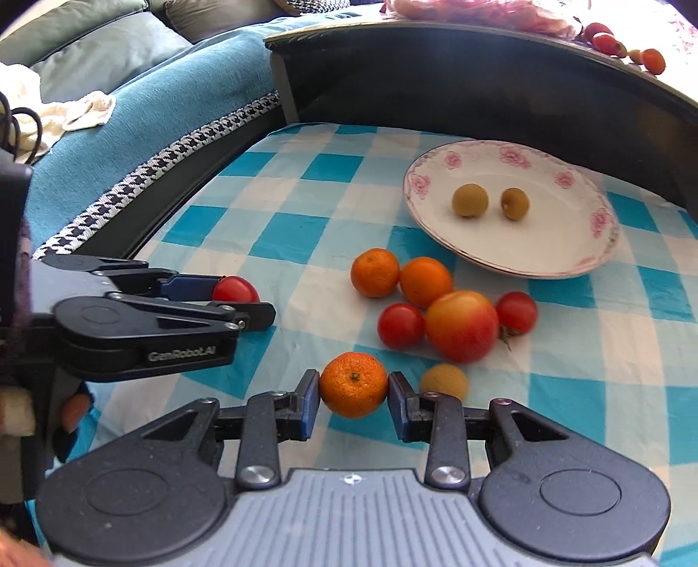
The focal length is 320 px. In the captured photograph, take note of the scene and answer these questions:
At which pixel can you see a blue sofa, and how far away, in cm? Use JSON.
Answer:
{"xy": [130, 130], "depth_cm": 24.9}

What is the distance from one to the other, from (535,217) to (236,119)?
384 millimetres

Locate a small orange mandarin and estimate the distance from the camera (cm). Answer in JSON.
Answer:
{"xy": [353, 384], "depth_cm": 12.6}

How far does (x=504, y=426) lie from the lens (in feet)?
0.24

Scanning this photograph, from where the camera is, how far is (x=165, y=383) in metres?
0.20

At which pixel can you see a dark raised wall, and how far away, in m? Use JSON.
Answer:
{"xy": [480, 73], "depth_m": 0.260}

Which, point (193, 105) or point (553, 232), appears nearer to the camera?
point (553, 232)

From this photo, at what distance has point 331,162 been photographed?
1.100 ft

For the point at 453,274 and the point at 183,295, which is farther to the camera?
the point at 453,274

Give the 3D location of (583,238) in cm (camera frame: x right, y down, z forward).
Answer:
(18.6, -5.2, 20.9)

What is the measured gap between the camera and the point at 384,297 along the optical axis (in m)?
0.22

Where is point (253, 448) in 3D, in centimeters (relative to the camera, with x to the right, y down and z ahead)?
(-2.2, 3.3, 6.6)

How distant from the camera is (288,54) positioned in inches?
12.77

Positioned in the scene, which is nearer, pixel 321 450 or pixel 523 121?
pixel 321 450

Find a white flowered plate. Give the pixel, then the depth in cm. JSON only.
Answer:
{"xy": [567, 244], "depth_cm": 21.3}

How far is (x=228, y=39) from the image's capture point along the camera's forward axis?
1.195 feet

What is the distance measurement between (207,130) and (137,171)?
112 millimetres

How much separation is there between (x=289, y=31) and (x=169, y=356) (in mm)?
416

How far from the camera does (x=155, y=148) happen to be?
0.917 feet

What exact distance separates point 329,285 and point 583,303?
187mm

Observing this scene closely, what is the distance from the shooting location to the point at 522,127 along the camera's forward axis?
288 millimetres

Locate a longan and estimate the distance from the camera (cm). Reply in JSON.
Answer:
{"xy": [444, 380], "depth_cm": 16.0}
